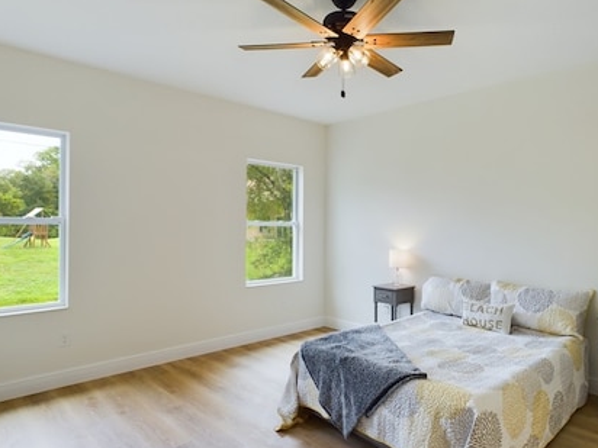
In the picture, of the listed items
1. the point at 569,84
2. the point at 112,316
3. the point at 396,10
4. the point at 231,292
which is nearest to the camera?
the point at 396,10

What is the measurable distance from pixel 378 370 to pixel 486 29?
2438mm

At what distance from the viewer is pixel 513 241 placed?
12.5ft

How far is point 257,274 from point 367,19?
3.62 metres

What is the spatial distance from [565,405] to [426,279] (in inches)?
75.8

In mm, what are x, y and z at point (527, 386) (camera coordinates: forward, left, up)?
(2379, -1363, -963)

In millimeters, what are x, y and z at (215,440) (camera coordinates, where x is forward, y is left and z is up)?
(2830, 524, -1398)

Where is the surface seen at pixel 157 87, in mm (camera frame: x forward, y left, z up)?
(4269, 1387, 1370)

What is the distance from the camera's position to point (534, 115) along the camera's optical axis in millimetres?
3609

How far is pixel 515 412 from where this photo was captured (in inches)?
88.1

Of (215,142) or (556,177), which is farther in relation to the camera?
(215,142)

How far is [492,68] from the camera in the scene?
3.49 meters

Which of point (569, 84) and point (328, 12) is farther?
point (569, 84)

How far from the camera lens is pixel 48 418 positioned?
322 cm

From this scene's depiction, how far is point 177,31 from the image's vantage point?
10.1ft

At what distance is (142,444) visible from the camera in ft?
9.26

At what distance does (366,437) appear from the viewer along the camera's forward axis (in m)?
2.59

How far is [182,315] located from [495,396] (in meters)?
3.25

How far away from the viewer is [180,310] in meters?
4.49

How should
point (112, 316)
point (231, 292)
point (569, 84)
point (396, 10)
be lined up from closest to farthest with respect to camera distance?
point (396, 10) → point (569, 84) → point (112, 316) → point (231, 292)

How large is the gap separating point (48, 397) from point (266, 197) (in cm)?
288

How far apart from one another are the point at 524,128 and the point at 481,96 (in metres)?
0.58

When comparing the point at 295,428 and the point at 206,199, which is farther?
the point at 206,199
